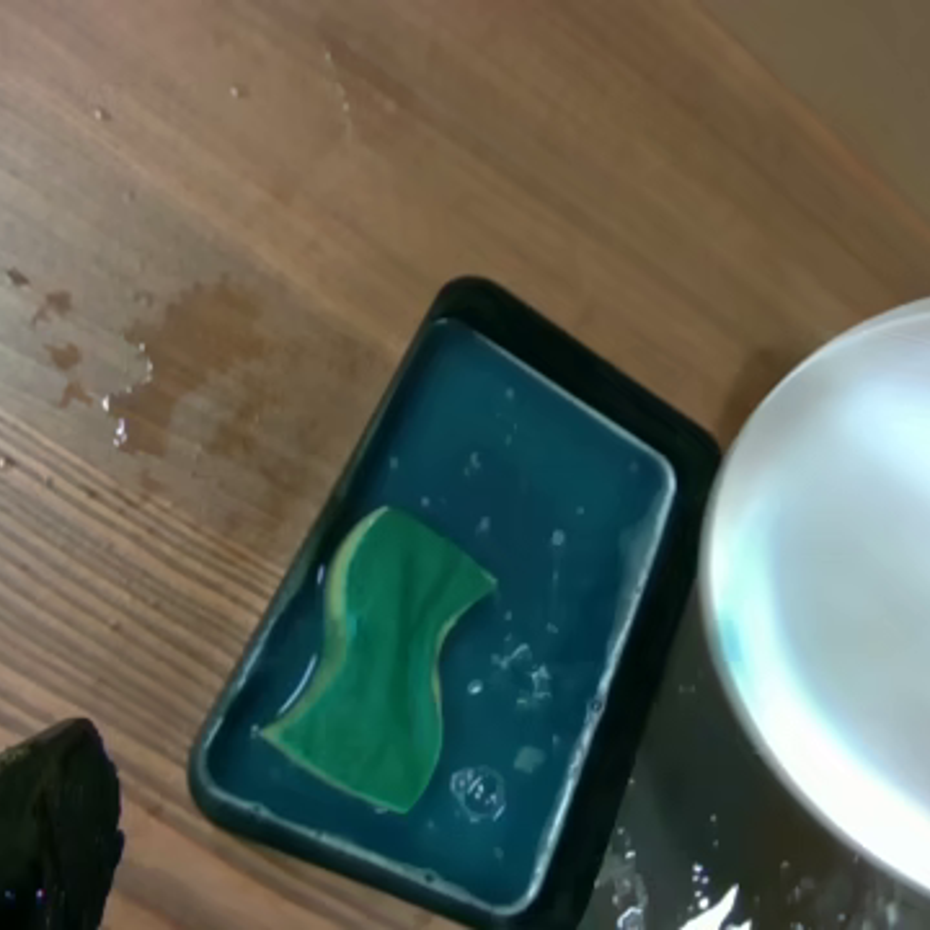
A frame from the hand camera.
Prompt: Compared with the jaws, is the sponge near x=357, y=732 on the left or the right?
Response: left

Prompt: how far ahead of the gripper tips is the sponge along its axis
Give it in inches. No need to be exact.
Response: 8

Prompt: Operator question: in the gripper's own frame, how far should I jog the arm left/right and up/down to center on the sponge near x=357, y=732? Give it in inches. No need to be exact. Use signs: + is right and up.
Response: [-3, -8]

